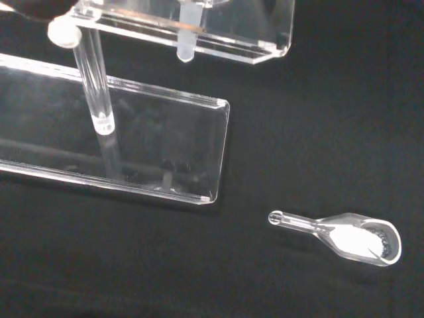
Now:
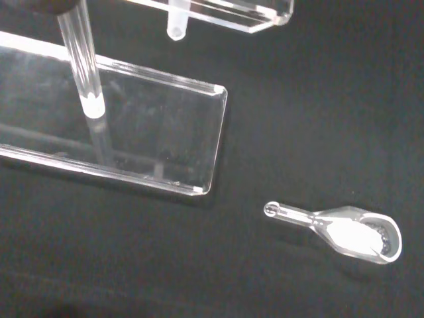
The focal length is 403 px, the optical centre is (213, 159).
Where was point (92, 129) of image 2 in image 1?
[102, 145]
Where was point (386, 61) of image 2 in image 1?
[382, 70]
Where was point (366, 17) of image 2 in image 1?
[361, 28]
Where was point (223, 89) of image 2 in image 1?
[226, 102]
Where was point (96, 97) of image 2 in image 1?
[107, 115]
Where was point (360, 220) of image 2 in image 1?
[361, 226]
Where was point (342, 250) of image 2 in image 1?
[345, 254]
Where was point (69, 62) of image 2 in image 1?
[80, 83]
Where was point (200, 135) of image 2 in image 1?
[205, 147]
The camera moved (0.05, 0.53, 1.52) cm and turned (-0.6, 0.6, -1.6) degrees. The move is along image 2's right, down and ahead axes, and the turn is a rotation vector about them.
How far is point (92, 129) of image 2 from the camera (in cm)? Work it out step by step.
Same point in image 1: (102, 145)
Lens distortion: small
Corrected for the turn = (102, 145) rotated by (0.6, -0.6, 1.6) degrees = (98, 138)
Disparity in y = 138 - 129 = 9 px, too small to triangulate
Depth by eye ≈ 31.4 cm
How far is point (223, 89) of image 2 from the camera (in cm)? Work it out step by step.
Same point in image 1: (226, 102)
Lens distortion: small
Corrected for the turn = (226, 102) rotated by (0.6, -0.6, 1.6) degrees = (223, 98)
Disparity in y = 98 - 89 = 9 px, too small to triangulate
Depth by eye ≈ 34.8 cm
